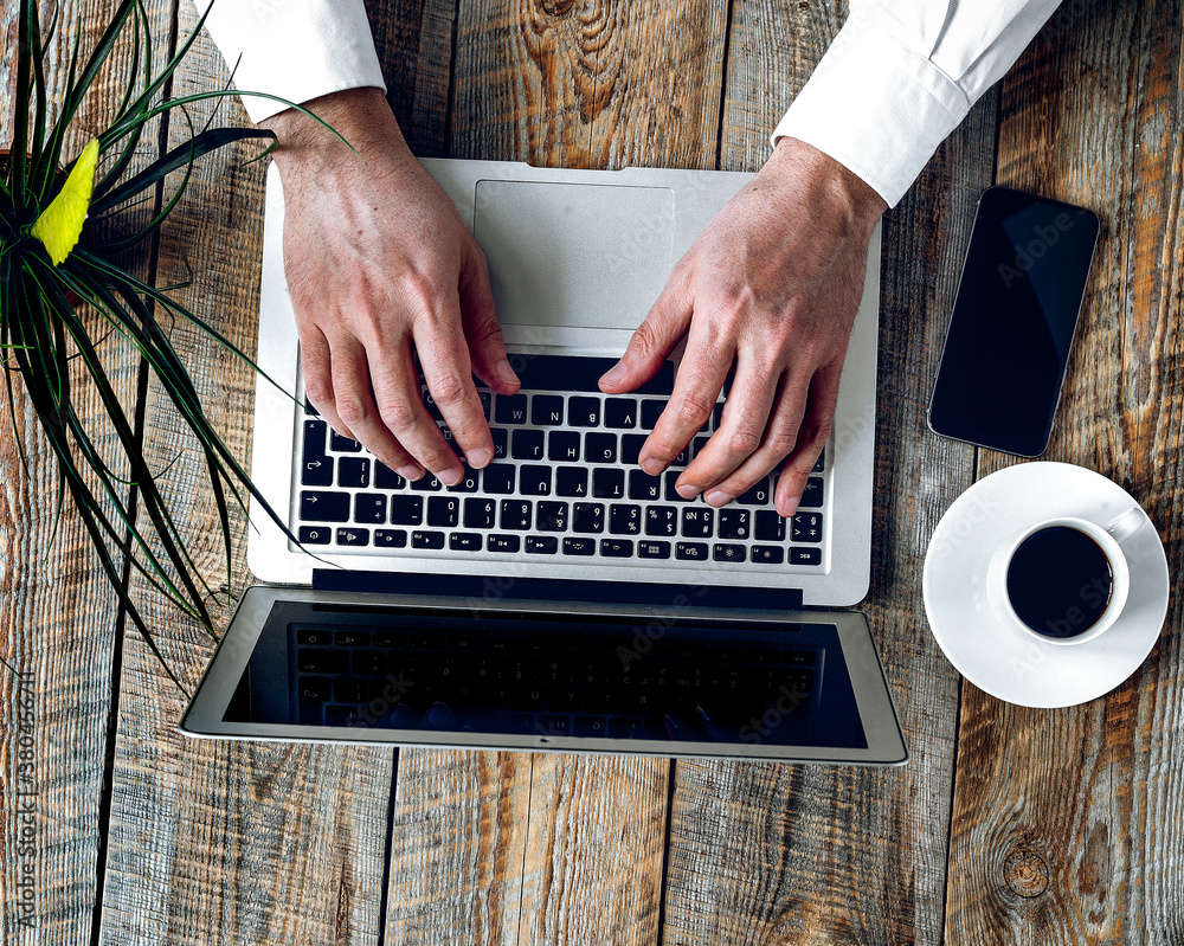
(1) What is the real-world size of the smartphone at its longest? No need to be exact.
Solution: 0.14 meters
(2) Judging by the image, how wide do you think the smartphone is? No need to be exact.
Solution: 0.07 meters
(3) Ignore everything else; how wide is the white saucer? No need to be exact.
Solution: 0.13 meters
(4) Find the true width of the laptop at [554, 527]. No need to be exact.
Solution: 0.32 meters
